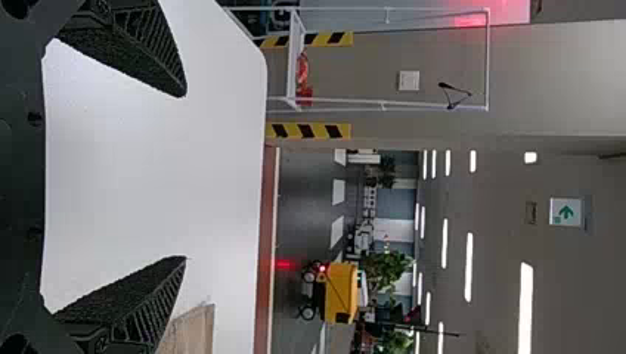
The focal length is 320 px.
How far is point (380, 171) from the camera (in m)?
12.771
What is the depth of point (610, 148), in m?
2.101
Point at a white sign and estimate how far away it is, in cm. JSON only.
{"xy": [566, 208], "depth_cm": 264.2}
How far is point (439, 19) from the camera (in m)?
2.019
